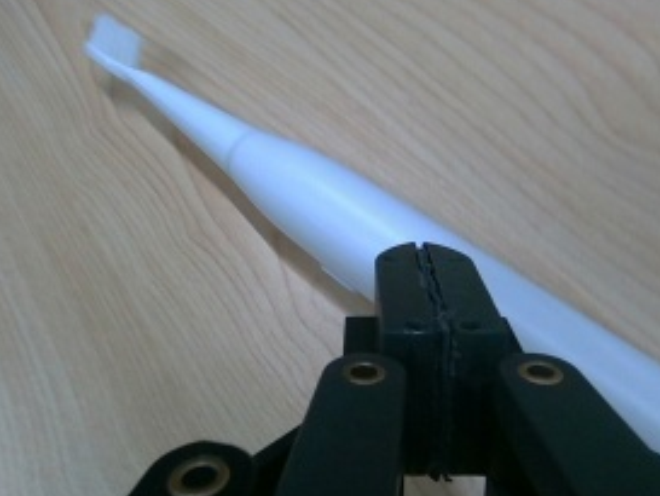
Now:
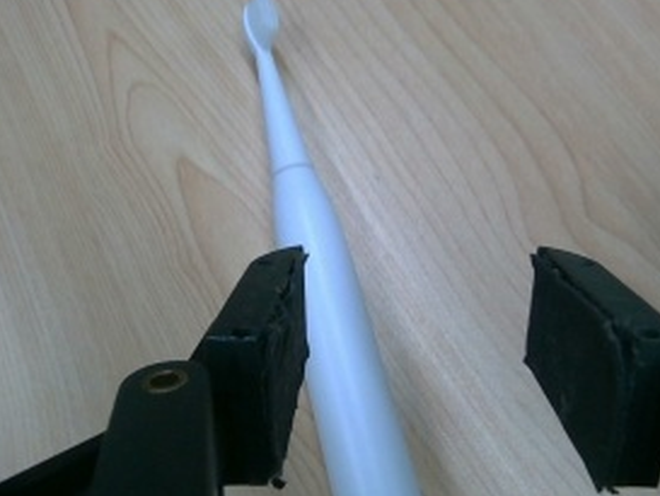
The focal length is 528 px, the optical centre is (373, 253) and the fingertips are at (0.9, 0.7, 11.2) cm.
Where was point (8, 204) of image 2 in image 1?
out of view
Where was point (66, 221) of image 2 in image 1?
[49, 214]
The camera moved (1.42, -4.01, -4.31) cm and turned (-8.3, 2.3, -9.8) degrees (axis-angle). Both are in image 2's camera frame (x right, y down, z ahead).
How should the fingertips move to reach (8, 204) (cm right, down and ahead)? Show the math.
Match in image 1: out of view, so can't triangulate
Estimated depth ≈ 19.8 cm
Right of the camera ≈ -13.9 cm
Down from the camera ≈ -1.9 cm
Offset = (right, down, depth) − fingertips = (-13.9, -1.9, 19.8) − (0.9, 0.7, 11.2) = (-14.8, -2.6, 8.6) cm
If I closed now, would that point be between the fingertips? no
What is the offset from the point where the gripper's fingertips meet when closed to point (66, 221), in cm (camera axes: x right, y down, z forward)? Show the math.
Match in image 1: (49, 214)
Lens distortion: small
Corrected for the turn = (49, 214) rotated by (8.3, -2.3, 9.8) degrees = (28, 74)
Parallax in y = 74 − 221 = -147 px
Pixels from centre = 74 − 253 = -179 px
Depth = (focal length × move down − pixels from centre × move ahead) / parallax = (528 × (-4.01) − (-179) × (-4.31)) / (-147) = (-2117.28 − 771.49) / (-147) = -2888.77 / (-147) = 19.7 cm
Right of the camera = (x − centre x) × depth / focal length = (66 − 373) × 19.7 / 528 = -11.5 cm
Down from the camera = (y − centre y) × depth / focal length = (221 − 253) × 19.7 / 528 = -1.2 cm
Offset = (right, down, depth) − fingertips = (-11.5, -1.2, 19.7) − (0.9, 0.7, 11.2) = (-12.4, -1.9, 8.5) cm
If I closed now, would that point be between the fingertips? no
